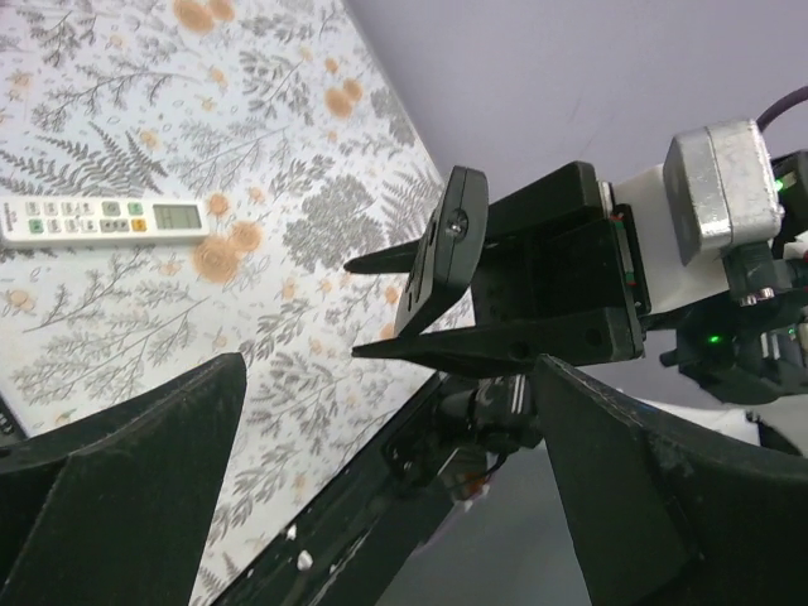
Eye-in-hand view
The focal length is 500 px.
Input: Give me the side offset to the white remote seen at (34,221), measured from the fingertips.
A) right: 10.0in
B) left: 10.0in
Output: B
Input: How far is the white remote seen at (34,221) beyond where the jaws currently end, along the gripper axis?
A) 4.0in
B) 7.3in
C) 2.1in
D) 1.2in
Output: B
